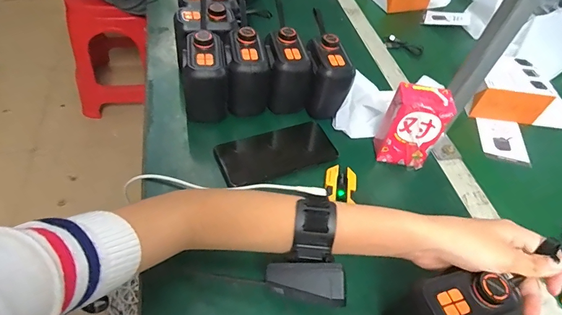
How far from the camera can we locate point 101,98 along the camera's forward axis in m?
1.513

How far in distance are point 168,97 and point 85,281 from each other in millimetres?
357

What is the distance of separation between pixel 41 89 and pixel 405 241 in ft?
6.843

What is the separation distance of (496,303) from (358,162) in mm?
286

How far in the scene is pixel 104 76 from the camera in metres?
1.825

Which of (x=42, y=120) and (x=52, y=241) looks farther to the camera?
(x=42, y=120)

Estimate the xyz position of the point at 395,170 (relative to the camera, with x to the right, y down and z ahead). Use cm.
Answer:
(16.6, 1.9, 53.1)

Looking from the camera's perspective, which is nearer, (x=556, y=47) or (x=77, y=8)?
(x=556, y=47)

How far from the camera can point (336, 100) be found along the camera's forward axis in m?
0.517

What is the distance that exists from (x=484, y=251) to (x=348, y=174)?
0.608 feet

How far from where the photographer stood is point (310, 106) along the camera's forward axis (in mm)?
532

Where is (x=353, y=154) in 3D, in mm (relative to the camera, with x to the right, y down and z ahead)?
(109, -5, 548)

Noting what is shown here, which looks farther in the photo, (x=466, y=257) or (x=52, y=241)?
(x=466, y=257)

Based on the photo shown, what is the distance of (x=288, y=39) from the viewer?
19.62 inches

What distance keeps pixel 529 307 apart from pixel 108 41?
184.6 centimetres

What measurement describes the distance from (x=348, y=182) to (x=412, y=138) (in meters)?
0.104

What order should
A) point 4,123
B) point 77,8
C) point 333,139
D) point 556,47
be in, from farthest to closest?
point 4,123
point 77,8
point 556,47
point 333,139

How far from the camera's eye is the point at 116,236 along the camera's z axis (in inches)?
9.97

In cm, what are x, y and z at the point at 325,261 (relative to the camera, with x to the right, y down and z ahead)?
(3.9, 9.0, 31.5)

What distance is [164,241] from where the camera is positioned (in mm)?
294

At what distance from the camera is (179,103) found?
0.536 m

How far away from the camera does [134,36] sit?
1373 millimetres

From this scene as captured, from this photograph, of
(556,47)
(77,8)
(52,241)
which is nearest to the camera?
(52,241)
